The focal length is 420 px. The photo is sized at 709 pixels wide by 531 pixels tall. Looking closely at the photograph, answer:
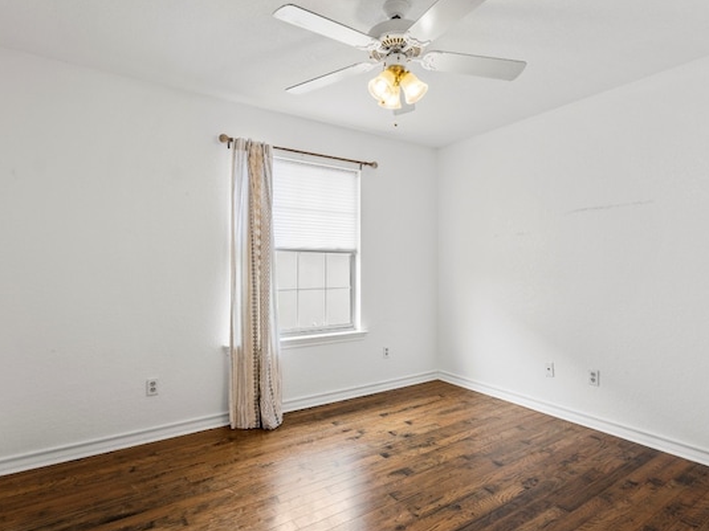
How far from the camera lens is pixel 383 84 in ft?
6.67

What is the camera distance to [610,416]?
10.3 feet

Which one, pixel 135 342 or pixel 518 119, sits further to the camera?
pixel 518 119

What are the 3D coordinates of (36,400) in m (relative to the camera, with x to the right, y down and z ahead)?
(-1.99, 0.85, 2.60)

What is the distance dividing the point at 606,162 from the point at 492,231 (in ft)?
3.79

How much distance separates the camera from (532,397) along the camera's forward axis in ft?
12.1

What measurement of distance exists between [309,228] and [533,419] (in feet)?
8.19

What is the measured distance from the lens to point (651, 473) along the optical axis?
2.53 metres

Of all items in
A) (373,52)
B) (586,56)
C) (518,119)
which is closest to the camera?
(373,52)

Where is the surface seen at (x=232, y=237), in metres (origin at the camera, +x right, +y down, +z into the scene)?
(-0.95, -0.22, 3.26)

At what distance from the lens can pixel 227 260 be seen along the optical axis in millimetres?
3333

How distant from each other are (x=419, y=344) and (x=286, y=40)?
322 centimetres

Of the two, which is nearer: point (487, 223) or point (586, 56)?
point (586, 56)

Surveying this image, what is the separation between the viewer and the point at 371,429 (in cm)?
320

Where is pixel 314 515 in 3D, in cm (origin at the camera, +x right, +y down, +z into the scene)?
(-20, 127, 210)

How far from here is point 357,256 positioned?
411cm

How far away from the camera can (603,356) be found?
3194 millimetres

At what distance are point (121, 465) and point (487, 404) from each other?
9.56 feet

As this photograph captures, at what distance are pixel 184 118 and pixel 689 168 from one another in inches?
139

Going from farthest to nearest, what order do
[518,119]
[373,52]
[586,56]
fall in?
[518,119] > [586,56] > [373,52]

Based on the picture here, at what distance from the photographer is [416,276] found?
4.52 metres

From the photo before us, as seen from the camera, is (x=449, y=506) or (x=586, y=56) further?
(x=586, y=56)

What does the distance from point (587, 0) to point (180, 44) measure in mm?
2230
